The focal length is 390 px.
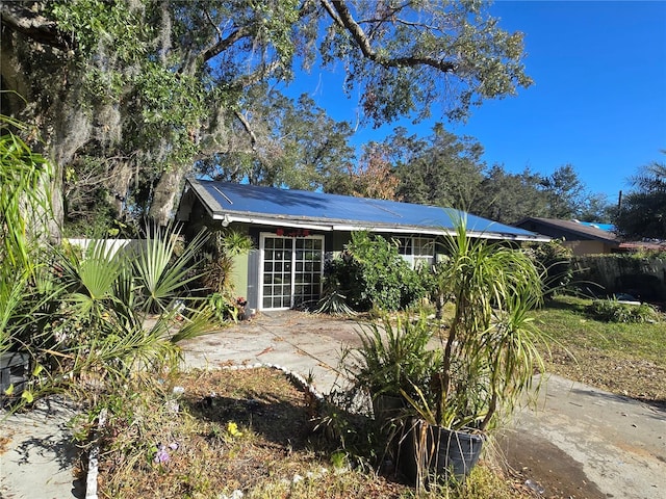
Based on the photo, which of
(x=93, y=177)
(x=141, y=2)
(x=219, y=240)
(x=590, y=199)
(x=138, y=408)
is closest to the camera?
(x=138, y=408)

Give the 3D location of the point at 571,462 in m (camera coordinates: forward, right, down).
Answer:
(3.27, 2.02, 1.80)

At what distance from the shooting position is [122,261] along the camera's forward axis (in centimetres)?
323

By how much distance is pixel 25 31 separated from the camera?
5.49 m

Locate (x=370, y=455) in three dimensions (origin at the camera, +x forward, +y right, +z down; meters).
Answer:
(2.99, 0.30, 1.60)

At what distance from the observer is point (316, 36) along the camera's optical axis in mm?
9758

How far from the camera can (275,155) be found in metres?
17.9

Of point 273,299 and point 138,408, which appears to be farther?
point 273,299

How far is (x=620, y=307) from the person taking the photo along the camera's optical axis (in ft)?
34.2

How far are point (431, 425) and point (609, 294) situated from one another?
1591 cm

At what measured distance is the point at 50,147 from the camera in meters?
6.49

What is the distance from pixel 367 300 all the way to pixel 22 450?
7590 mm

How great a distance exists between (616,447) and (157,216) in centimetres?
1344

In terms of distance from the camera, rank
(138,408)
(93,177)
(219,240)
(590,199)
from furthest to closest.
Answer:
(590,199) → (93,177) → (219,240) → (138,408)

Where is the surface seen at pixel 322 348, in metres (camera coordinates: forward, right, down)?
(6.55, -0.19, 1.69)

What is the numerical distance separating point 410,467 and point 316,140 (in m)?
24.8

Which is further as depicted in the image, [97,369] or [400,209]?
[400,209]

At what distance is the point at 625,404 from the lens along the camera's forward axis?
465cm

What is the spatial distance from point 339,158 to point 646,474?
81.2 feet

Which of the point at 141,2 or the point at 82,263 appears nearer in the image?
the point at 82,263

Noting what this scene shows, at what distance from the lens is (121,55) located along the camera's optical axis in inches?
230

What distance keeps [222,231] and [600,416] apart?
7.59 metres

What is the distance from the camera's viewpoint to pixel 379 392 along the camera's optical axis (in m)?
2.97
